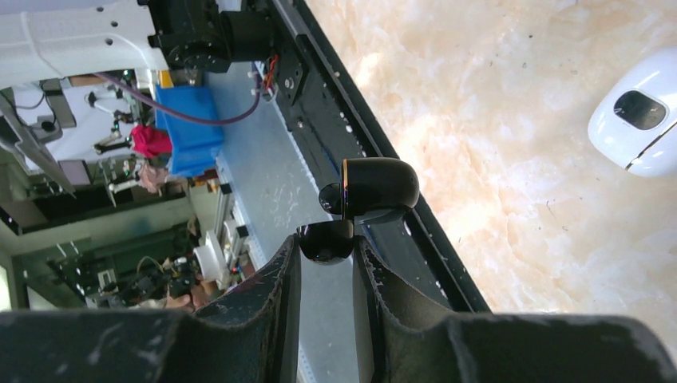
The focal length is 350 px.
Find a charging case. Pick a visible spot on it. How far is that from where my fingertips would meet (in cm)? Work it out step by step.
Where the fingertips would meet: at (329, 241), depth ≈ 14.9 cm
Charging case: at (631, 128), depth ≈ 15.3 cm
Ahead = object depth - fingertip depth = 15.3 - 14.9 = 0.4 cm
Right of the fingertips ≈ 13.5 cm
Down from the fingertips ≈ -5.0 cm
Straight-line distance = √(ahead² + right² + down²) = √(0.4² + 13.5² + (-5.0)²) = 14.4 cm
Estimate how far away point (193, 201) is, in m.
5.147
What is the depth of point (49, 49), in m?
0.336
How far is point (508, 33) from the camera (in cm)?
21.1
